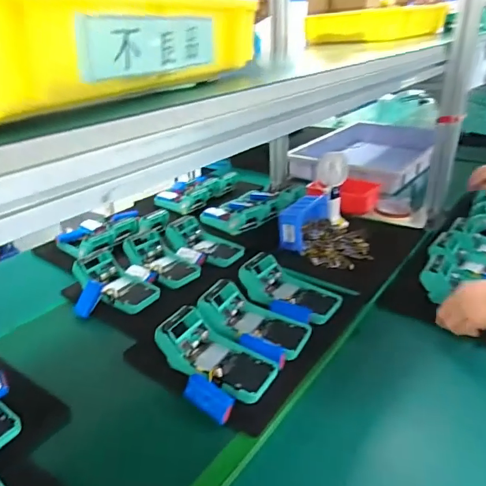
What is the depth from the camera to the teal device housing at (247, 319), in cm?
66.4
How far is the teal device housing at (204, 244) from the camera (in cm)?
93.9
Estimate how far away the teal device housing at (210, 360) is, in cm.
59.8
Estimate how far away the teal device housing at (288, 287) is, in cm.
74.8
